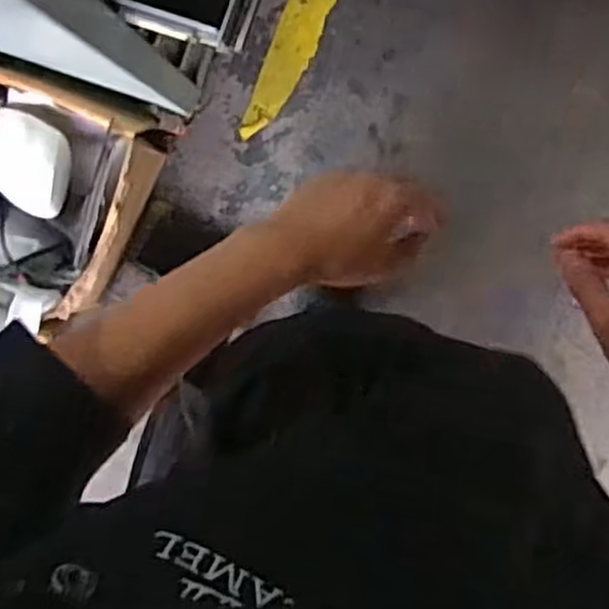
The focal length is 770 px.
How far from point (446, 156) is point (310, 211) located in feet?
3.669

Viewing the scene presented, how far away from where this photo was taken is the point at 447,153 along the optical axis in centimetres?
155.8

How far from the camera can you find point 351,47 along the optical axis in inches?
59.94

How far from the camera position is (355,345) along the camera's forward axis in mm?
628

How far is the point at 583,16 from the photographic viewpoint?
1.549 m

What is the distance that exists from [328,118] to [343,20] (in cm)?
20.5

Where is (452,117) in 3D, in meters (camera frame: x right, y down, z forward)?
(0.304, -0.389, 1.539)

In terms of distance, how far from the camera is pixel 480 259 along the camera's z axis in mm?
1591

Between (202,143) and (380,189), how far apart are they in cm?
109.9

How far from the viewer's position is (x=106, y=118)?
1.305m

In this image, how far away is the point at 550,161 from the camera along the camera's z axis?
1544mm

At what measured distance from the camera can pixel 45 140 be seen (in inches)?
51.45

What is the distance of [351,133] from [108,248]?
54.2 cm

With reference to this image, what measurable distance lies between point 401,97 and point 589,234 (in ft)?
3.606

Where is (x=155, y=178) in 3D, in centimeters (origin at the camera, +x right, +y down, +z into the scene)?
(-31.0, -26.7, 157.3)

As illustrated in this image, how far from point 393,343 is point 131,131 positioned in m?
0.859

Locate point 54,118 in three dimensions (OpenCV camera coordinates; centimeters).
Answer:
(-45.9, -34.4, 136.6)

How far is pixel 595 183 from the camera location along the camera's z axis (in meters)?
1.545
